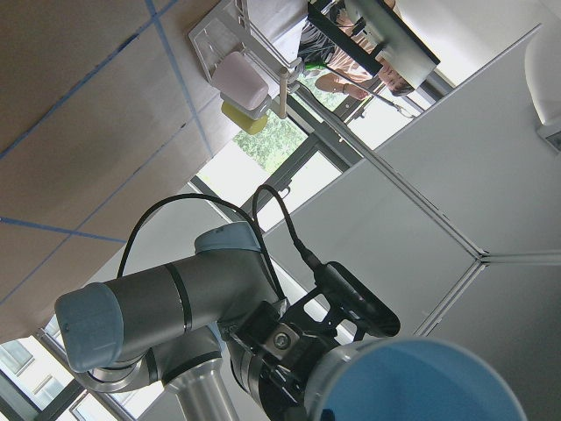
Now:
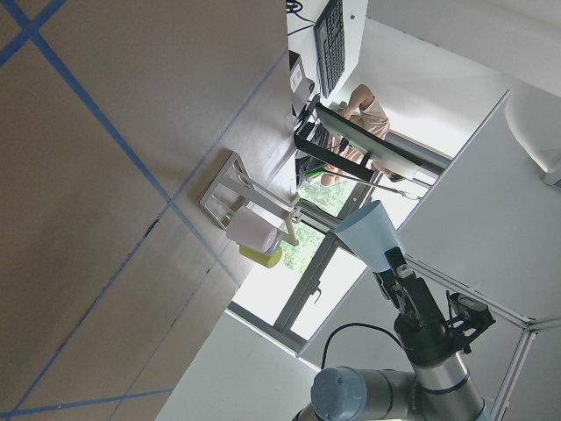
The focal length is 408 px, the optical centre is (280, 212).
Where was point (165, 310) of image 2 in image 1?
[129, 152]
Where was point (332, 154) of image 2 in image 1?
[343, 35]
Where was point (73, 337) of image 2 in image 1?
[20, 143]
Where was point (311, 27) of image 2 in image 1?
out of view
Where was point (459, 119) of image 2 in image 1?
[477, 46]
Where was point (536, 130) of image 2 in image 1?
[550, 76]
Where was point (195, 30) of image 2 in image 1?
out of view
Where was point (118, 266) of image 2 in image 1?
[83, 75]
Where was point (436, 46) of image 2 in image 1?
out of view
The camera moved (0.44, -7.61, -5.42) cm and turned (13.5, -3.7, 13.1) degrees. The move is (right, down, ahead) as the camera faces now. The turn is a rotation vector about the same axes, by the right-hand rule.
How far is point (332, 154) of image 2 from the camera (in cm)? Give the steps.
In image 1: (343, 35)
Lens distortion: small
With the camera's turn undone = (343, 35) rotated by (-13.5, 3.7, -13.1) degrees = (336, 127)
Shift in y = 127 - 154 = -27 px
Pixels from centre = 127 - 212 = -85 px
Depth = (focal length * move down - pixels from centre * move ahead) / shift = (408 * (-7.61) - (-85) * (-5.42)) / (-27) = (-3104.88 - 460.7) / (-27) = -3565.58 / (-27) = 132.1 cm
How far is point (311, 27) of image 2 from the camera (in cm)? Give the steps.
In image 1: out of view, so can't triangulate
Estimated depth: about 114.4 cm
